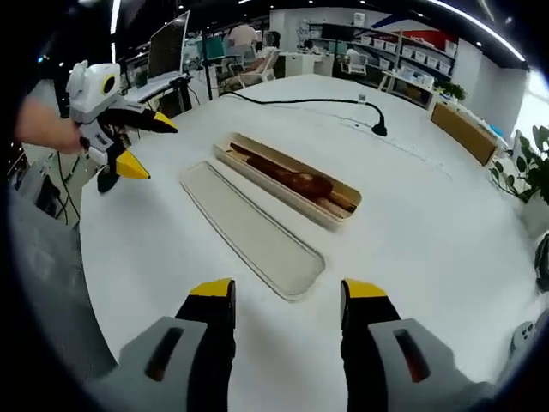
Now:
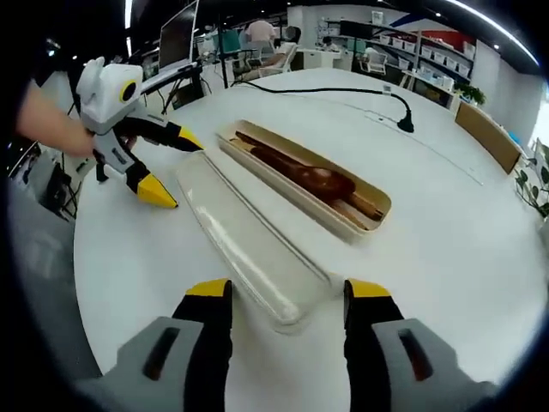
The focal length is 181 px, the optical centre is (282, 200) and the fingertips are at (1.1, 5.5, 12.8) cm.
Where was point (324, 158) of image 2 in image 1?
[307, 165]
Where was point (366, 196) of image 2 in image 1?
[342, 194]
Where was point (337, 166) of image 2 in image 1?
[318, 171]
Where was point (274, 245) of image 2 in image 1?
[275, 233]
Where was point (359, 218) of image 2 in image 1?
[337, 210]
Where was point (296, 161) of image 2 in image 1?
[284, 168]
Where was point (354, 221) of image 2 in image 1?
[332, 212]
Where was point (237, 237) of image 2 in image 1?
[244, 228]
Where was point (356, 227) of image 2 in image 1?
[334, 217]
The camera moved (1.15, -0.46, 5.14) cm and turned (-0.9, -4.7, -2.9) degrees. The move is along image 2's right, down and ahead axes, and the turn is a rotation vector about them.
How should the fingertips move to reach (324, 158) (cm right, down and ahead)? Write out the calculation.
Same point in image 1: (307, 165)
Lens distortion: small
Corrected for the turn = (307, 165) rotated by (0.9, 4.7, 2.9) degrees = (324, 163)
Shift in y = 163 - 158 = 5 px, too small to triangulate
Estimated depth ≈ 18.8 cm
Right of the camera ≈ 4.5 cm
Down from the camera ≈ -4.6 cm
Offset = (right, down, depth) - fingertips = (4.5, -4.6, 18.8) - (1.1, 5.5, 12.8) = (3.4, -10.1, 6.0) cm
Between the fingers? no
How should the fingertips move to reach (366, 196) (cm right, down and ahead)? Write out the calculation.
Same point in image 1: (342, 194)
Lens distortion: small
Corrected for the turn = (342, 194) rotated by (0.9, 4.7, 2.9) degrees = (359, 194)
Shift in x = 359 - 366 = -7 px, too small to triangulate
Estimated depth ≈ 16.0 cm
Right of the camera ≈ 8.0 cm
Down from the camera ≈ -0.3 cm
Offset = (right, down, depth) - fingertips = (8.0, -0.3, 16.0) - (1.1, 5.5, 12.8) = (6.9, -5.8, 3.2) cm
Between the fingers? no
